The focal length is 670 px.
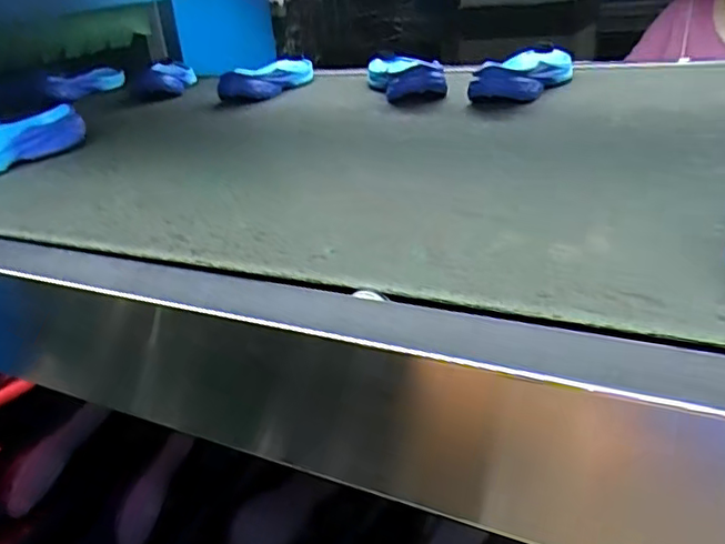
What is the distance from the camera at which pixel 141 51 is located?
1.27m

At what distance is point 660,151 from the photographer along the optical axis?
21.57 inches

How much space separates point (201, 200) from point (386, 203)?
159 millimetres

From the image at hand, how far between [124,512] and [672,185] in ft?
2.31

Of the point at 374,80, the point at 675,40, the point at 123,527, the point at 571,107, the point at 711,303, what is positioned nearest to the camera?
the point at 711,303

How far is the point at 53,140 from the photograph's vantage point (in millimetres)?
767

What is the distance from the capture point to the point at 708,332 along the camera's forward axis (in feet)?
1.00

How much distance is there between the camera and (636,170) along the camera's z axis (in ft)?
1.67

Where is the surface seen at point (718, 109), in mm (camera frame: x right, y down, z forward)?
(341, -156, 652)

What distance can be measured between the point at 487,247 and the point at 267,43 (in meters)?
1.21

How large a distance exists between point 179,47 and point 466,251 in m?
1.08

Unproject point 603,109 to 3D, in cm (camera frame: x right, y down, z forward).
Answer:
(24.7, -16.7, 69.7)

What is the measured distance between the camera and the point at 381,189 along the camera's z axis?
21.22 inches

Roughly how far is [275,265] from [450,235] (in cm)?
11.4

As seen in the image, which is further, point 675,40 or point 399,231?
point 675,40

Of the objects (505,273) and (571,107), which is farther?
(571,107)

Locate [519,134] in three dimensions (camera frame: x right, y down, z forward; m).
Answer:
(0.148, -0.130, 0.638)

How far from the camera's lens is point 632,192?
1.547 feet

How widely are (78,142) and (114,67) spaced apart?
0.51 metres

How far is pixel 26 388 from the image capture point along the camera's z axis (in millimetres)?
1011

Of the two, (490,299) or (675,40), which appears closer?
(490,299)

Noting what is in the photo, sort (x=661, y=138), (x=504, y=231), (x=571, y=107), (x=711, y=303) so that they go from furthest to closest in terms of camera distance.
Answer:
1. (x=571, y=107)
2. (x=661, y=138)
3. (x=504, y=231)
4. (x=711, y=303)

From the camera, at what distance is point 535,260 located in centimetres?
39.2
